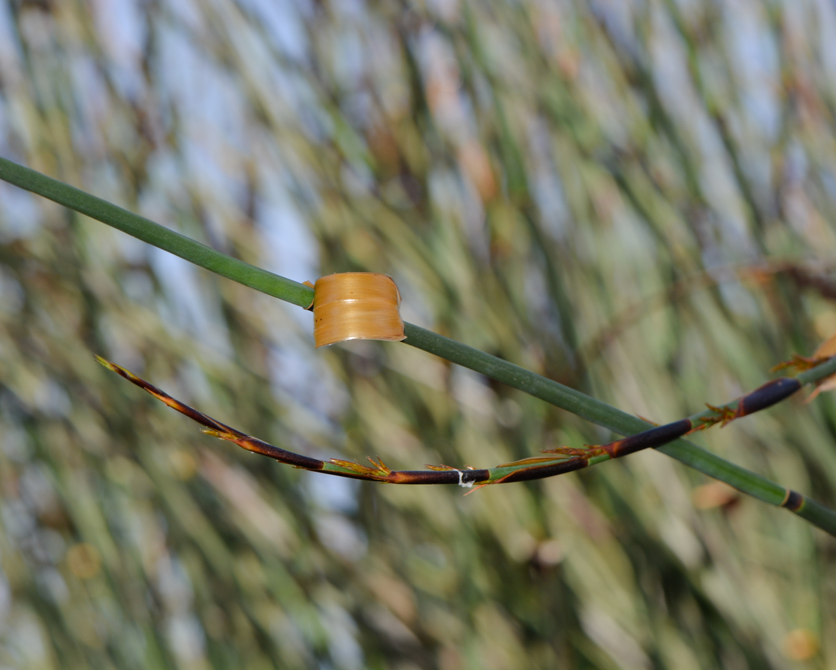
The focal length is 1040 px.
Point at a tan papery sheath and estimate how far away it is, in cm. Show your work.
Location: (356, 308)
Endpoints: (313, 308), (397, 308)
Apparent size = 397 − 313 = 84 px
Physical size ≈ 1.3 cm
Depth = focal length × physical size / apparent size = 1040 × 1.3 / 84 = 16.1 cm
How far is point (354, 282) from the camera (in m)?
0.154
